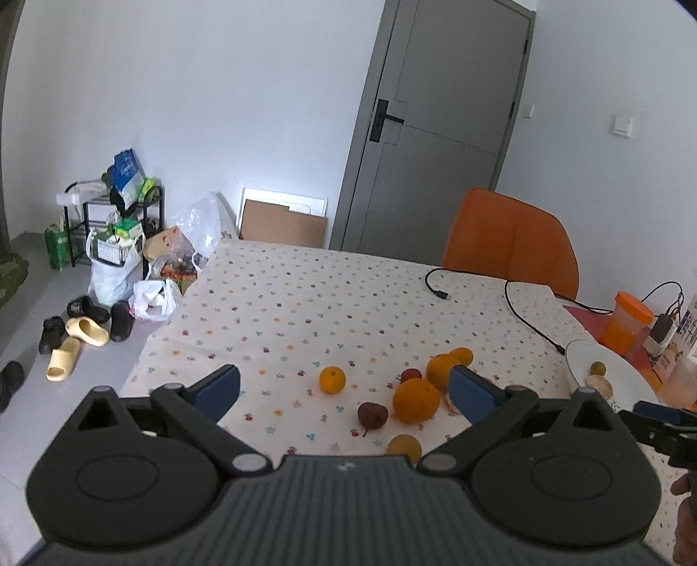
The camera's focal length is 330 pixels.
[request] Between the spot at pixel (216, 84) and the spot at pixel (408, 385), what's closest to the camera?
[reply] spot at pixel (408, 385)
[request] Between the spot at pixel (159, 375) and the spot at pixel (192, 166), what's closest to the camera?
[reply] spot at pixel (159, 375)
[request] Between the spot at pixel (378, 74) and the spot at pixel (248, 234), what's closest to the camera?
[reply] spot at pixel (378, 74)
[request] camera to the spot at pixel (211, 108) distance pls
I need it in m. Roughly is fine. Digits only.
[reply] 1.4
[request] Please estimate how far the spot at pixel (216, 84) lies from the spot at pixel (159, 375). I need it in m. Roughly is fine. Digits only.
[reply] 1.6
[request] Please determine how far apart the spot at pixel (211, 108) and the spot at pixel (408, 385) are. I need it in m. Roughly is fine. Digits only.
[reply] 1.7
